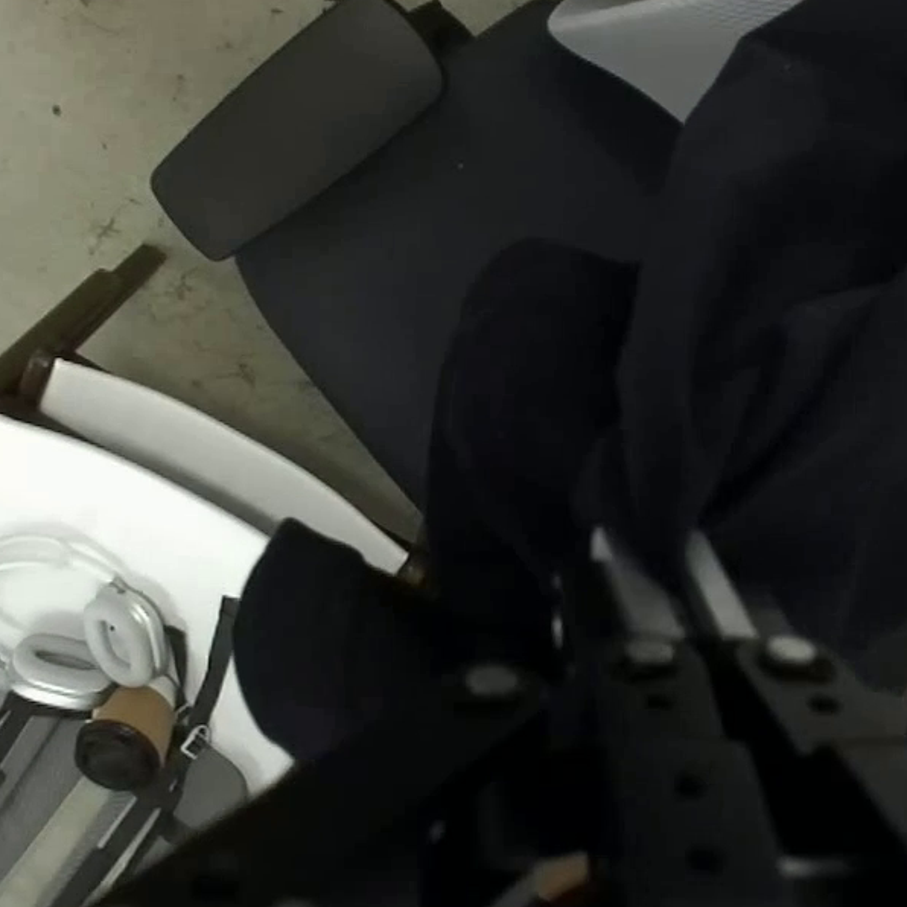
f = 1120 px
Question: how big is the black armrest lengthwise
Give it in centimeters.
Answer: about 22.6 cm

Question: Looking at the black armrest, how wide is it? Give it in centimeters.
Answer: about 9.3 cm

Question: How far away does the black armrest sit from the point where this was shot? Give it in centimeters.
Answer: about 79.3 cm

